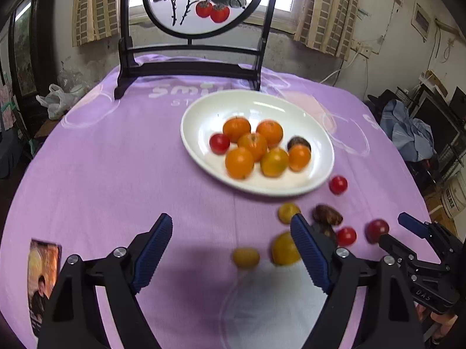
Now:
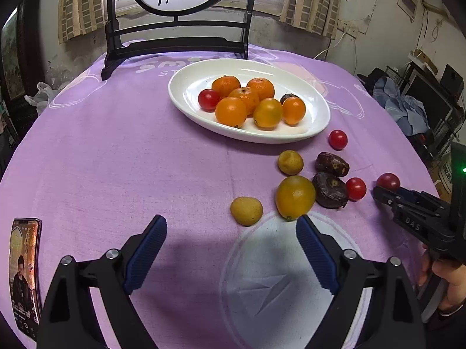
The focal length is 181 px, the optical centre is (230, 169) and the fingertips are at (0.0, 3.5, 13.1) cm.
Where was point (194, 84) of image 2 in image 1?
[205, 119]
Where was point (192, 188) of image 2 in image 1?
[200, 233]
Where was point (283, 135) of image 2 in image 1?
[286, 191]
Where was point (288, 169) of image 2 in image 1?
[286, 220]
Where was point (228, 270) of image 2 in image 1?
[227, 304]
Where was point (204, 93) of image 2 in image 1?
[215, 137]
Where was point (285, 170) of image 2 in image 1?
[283, 221]
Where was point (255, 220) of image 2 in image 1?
[253, 265]
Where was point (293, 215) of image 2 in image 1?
[285, 264]
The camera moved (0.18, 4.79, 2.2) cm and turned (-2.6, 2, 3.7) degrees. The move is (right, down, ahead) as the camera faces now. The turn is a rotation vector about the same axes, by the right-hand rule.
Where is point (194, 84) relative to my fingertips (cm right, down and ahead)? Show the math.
Same point in image 1: (205, 119)
Lens distortion: too large to triangulate
Depth by eye: about 28.2 cm
Right of the camera: about -6.3 cm
Down from the camera: about -14.7 cm
From the fingertips = (right, down, depth) - fingertips = (-6.3, -14.7, 28.2) - (0.0, 3.5, 13.1) = (-6.3, -18.2, 15.1) cm
Between the fingers? no
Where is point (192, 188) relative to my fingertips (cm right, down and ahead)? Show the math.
Same point in image 1: (200, 233)
Lens distortion: too large to triangulate
Depth by eye: about 17.3 cm
Right of the camera: about -3.8 cm
Down from the camera: about 1.8 cm
From the fingertips = (right, down, depth) - fingertips = (-3.8, 1.8, 17.3) - (0.0, 3.5, 13.1) = (-3.8, -1.7, 4.2) cm
Between the fingers? no
